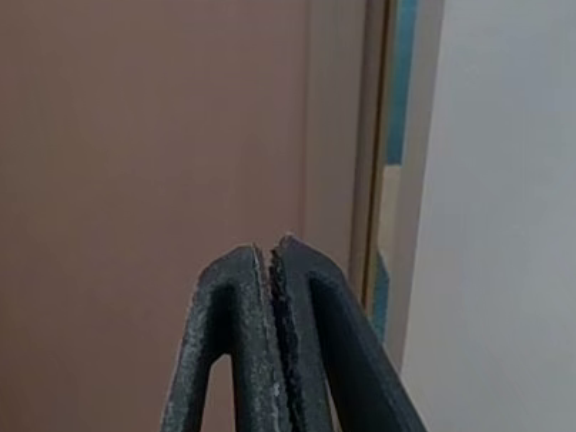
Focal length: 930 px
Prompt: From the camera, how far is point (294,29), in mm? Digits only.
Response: 639

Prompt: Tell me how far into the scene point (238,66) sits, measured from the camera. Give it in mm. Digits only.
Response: 643

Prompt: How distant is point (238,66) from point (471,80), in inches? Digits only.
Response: 6.7

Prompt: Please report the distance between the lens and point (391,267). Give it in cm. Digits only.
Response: 62.1

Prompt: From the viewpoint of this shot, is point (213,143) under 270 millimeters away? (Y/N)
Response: N

